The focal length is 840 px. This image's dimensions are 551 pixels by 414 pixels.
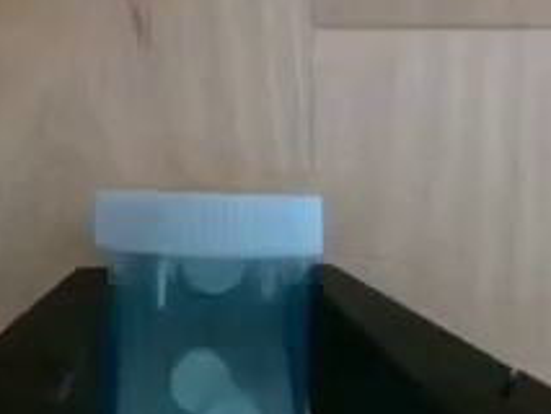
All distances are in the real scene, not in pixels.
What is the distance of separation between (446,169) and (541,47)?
0.81 inches

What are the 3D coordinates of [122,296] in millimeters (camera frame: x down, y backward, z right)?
(10, -97, -18)

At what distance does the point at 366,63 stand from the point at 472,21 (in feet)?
0.049

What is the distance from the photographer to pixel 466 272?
11.4 centimetres

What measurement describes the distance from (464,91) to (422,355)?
0.046 m

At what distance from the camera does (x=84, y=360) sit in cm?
7.8

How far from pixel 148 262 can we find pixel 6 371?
0.028 meters

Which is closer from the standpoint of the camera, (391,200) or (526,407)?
(526,407)

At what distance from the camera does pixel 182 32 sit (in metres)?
0.111

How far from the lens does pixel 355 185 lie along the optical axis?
0.113 metres

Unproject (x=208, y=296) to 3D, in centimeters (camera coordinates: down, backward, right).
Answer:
(1.0, -9.7, -0.8)

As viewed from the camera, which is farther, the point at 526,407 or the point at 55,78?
the point at 55,78

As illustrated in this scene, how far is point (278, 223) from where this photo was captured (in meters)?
0.097

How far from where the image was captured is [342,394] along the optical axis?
0.301 feet

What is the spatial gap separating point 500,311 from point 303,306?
0.028 meters

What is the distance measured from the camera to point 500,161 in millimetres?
115

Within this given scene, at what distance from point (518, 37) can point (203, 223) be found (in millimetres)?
51

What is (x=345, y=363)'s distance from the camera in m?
0.090

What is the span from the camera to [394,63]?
0.375ft

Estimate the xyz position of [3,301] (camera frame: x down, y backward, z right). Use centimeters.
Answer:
(1.3, -10.7, -3.6)
